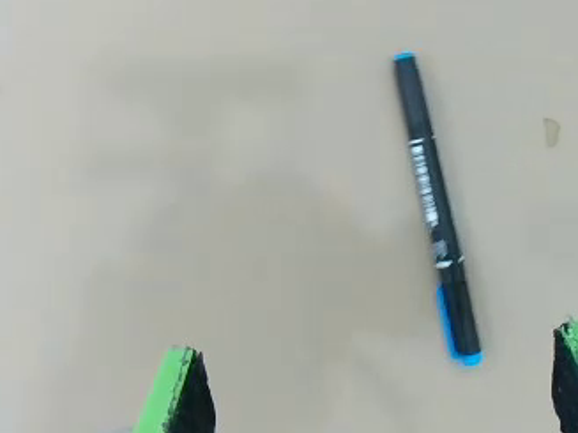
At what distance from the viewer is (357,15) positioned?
0.255 metres

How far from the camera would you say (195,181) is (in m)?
0.267

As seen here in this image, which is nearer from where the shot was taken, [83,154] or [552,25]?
[552,25]

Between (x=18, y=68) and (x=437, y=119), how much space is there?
18.7 cm

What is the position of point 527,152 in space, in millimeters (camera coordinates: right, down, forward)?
(100, -26, 255)

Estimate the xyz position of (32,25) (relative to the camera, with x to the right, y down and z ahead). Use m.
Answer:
(-0.118, -0.084, 0.266)

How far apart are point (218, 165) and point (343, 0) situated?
0.283ft

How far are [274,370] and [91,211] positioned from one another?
10.5 centimetres

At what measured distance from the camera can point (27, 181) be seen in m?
0.273

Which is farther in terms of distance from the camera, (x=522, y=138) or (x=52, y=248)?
(x=52, y=248)

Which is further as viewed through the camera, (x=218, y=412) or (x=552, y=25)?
(x=218, y=412)

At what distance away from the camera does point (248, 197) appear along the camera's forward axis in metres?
0.266

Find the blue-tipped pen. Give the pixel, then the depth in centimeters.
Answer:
(432, 200), 25.1 centimeters

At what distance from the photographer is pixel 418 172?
252 millimetres

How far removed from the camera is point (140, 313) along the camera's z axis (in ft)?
0.901

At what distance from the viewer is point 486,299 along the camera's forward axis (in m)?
0.262

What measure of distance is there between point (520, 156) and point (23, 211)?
0.720ft

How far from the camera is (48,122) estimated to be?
10.62 inches
